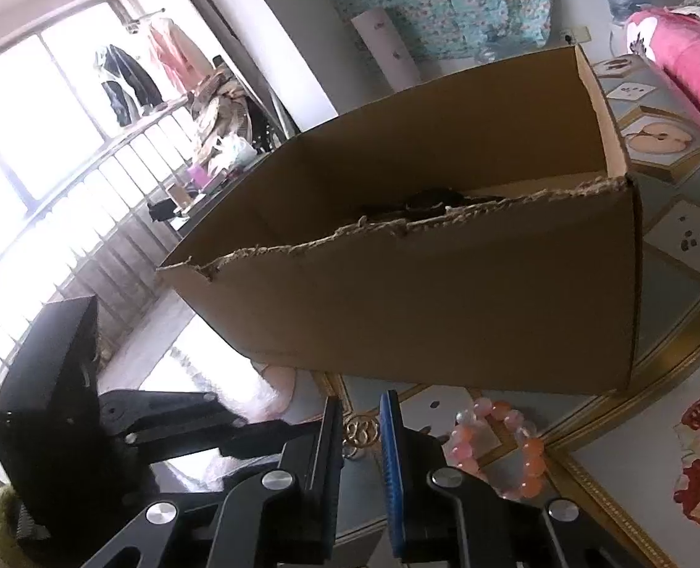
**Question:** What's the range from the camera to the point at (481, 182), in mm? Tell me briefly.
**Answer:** Close to 330 mm.

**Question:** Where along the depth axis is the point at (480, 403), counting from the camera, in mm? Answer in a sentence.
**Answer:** That's 182 mm.

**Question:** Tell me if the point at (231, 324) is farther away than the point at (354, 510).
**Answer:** yep

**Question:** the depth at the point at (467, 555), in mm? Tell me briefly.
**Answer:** Looks like 60 mm.

